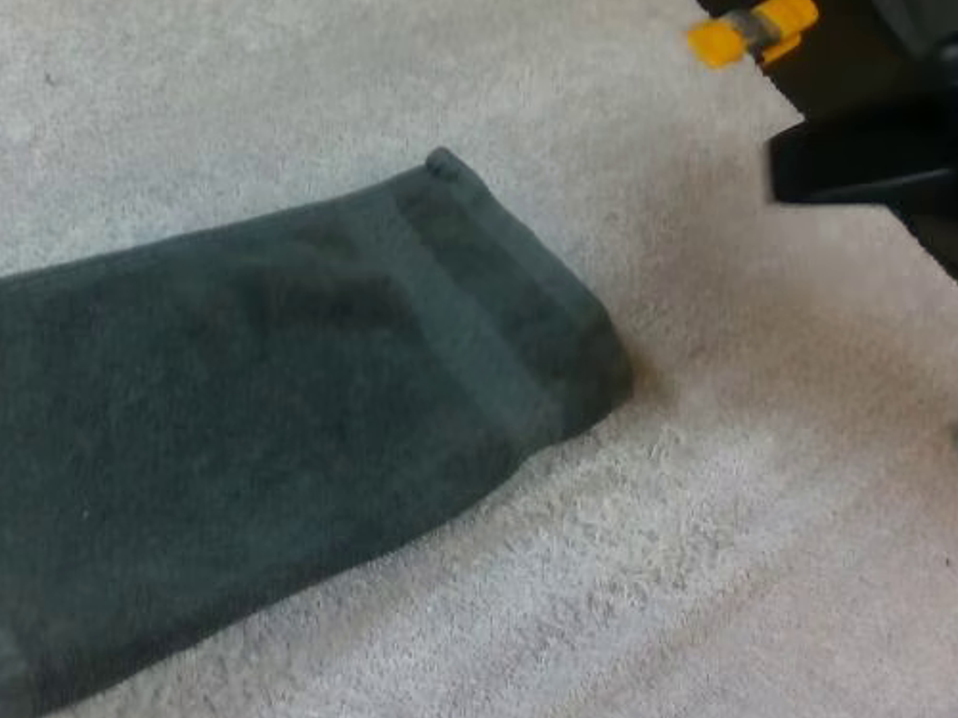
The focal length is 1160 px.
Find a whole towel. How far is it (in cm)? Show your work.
Location: (204, 437)
Opposite edges: (150, 244), (311, 583)
Apparent size = √((311 − 150)² + (583 − 244)²) = 375 px
Actual size ≈ 13.6 cm
Depth = focal length × actual size / apparent size = 1160 × 13.6 / 375 = 42.1 cm
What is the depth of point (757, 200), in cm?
58.1
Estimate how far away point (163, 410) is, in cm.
39.2
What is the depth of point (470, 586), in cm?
41.2
